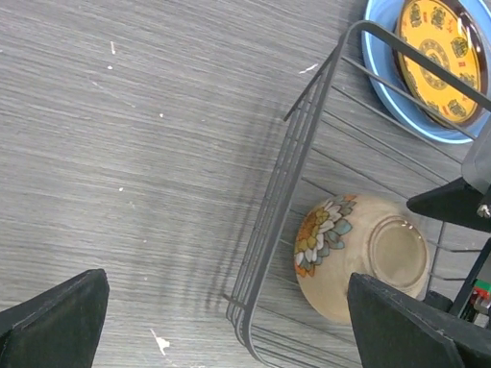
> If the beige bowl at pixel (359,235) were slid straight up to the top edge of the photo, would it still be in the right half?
yes
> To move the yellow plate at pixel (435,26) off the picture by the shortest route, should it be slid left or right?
right
